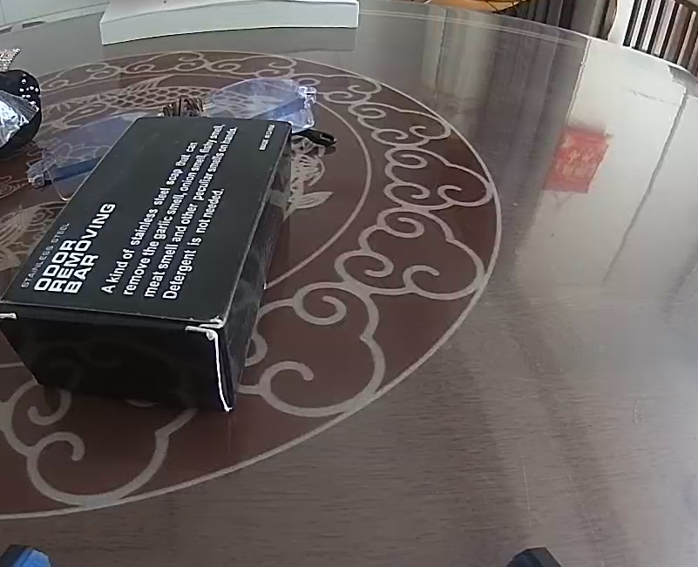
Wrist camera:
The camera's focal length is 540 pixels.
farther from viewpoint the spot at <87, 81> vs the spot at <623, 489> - the spot at <87, 81>
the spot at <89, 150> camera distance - 22.4 centimeters
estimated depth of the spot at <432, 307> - 16.9 centimeters
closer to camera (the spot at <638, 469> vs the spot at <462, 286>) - the spot at <638, 469>
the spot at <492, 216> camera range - 21.3 centimeters
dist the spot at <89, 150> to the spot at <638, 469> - 24.9 centimeters
